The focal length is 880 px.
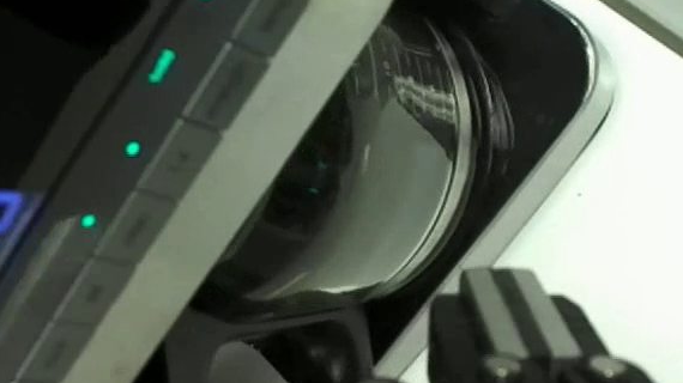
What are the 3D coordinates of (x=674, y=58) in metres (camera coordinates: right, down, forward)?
(0.144, -0.058, 0.386)

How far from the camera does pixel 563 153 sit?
36.6cm

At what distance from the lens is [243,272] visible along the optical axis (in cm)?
27.8

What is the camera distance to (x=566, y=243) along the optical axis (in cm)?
39.9

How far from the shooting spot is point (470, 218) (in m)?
0.360

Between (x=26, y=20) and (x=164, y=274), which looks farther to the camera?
(x=164, y=274)

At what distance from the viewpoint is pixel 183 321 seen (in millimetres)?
262

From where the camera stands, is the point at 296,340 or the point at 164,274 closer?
the point at 164,274

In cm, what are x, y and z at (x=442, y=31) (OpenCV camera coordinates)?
(4.1, -6.4, 35.7)

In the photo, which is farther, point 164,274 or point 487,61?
point 487,61

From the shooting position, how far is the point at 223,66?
157 mm

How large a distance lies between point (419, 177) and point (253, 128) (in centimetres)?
14.6

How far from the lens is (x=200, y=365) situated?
26.4cm

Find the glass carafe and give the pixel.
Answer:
(399,176)

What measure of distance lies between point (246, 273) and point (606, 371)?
6.55 inches

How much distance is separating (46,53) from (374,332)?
275 mm

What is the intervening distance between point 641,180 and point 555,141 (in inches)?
2.28

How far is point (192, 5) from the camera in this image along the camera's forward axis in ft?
0.466
